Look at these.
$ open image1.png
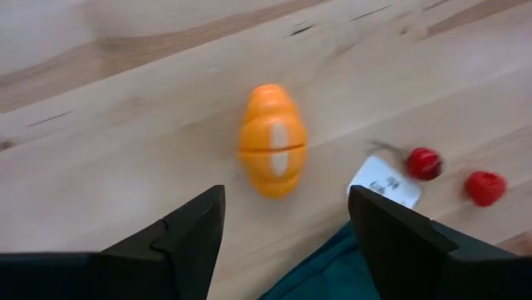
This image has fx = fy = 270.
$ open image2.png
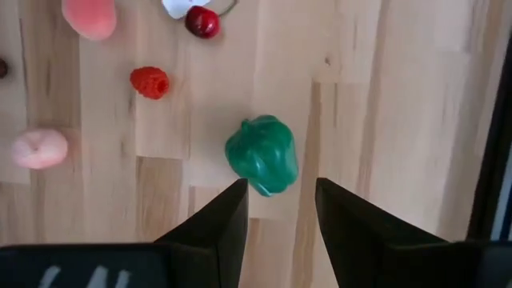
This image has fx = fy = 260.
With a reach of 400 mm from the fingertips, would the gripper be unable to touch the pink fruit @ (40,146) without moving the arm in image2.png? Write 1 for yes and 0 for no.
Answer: 0
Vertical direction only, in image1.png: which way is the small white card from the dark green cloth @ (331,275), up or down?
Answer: up
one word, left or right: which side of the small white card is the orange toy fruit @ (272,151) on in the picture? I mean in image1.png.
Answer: left
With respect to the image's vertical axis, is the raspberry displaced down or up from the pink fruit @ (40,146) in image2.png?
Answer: up
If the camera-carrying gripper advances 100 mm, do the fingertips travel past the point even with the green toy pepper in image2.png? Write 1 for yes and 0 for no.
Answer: 1
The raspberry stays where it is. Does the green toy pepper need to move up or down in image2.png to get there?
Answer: up
